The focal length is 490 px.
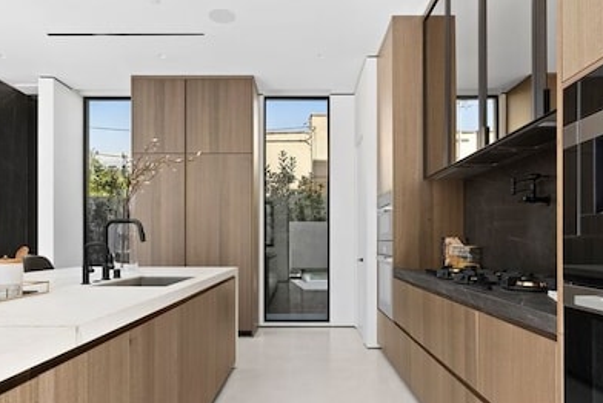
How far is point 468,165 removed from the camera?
9.99 feet

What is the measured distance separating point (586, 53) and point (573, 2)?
0.65 feet

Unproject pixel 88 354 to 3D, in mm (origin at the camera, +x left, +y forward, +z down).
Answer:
(534, 1196, 385)

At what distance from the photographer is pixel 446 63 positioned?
3452mm

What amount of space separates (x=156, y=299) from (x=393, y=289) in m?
2.60

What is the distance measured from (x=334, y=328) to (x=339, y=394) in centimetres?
270

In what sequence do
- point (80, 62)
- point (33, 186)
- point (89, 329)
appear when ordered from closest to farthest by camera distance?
1. point (89, 329)
2. point (80, 62)
3. point (33, 186)

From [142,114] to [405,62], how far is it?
3.16 metres

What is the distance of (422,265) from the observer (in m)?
3.86

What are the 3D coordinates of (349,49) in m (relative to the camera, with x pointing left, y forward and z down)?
(-0.49, 5.09, -1.52)

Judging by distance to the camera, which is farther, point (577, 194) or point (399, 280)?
point (399, 280)

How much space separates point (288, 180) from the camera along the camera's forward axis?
6.44m

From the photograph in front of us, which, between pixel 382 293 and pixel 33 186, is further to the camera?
pixel 33 186

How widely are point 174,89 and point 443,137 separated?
3508 millimetres

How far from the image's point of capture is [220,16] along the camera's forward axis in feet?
14.5

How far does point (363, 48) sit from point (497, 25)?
110 inches

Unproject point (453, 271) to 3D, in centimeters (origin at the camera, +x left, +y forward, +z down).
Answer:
(-88, 281, 41)

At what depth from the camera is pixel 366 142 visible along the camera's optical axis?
5102 mm

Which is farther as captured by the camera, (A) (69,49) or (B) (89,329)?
(A) (69,49)

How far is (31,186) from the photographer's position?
667 centimetres

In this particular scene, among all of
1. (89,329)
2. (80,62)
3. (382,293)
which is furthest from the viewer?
(80,62)

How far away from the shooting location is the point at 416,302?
3.15 meters

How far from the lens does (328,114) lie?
6.50 m
